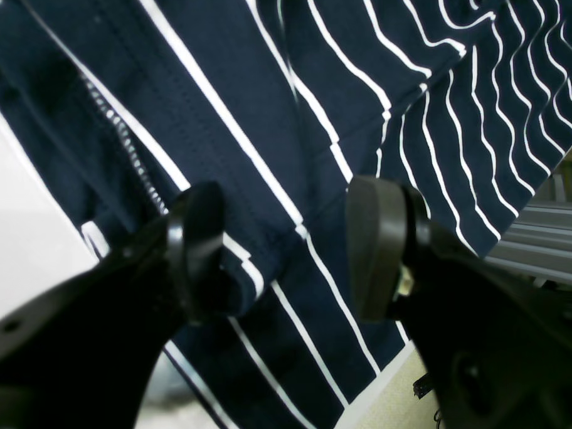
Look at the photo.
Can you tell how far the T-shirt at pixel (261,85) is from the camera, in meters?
0.129 meters
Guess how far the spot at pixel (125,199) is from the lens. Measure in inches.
4.5 inches
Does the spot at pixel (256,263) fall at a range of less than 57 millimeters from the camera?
no
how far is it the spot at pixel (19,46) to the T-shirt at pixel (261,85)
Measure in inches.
2.9 inches
